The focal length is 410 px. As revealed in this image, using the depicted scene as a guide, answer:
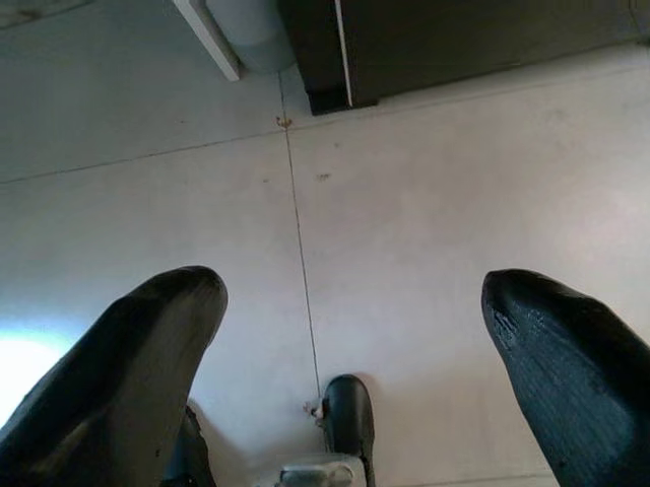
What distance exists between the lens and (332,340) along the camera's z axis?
0.652m

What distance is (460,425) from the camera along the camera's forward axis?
621mm

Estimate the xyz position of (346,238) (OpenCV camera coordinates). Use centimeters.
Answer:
(3.8, 0.1, 67.0)

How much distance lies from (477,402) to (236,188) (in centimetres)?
51.9

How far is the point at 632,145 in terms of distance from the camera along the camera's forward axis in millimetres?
645

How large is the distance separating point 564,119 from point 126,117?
798mm

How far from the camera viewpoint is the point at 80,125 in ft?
2.757

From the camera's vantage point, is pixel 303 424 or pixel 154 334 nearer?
pixel 154 334

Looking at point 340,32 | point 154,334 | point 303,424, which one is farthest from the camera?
point 303,424

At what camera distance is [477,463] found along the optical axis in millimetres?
617

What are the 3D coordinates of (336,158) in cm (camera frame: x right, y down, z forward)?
(2.2, -13.3, 68.9)

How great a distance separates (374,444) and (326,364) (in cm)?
14.0

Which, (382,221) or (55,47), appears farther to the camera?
(55,47)

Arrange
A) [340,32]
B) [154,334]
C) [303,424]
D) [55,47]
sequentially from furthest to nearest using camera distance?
[55,47] → [303,424] → [340,32] → [154,334]

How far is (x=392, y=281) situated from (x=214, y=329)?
56.7 centimetres

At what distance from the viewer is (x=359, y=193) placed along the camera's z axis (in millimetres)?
675

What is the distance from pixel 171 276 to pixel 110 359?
28 mm

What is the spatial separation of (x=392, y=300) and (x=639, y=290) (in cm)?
37.4

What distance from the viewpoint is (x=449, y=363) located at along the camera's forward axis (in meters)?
0.626

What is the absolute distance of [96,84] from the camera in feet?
2.763

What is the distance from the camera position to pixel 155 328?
0.229 feet

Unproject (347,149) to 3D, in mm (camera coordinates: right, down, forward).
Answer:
(41, -148, 689)

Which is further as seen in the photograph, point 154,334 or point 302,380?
point 302,380
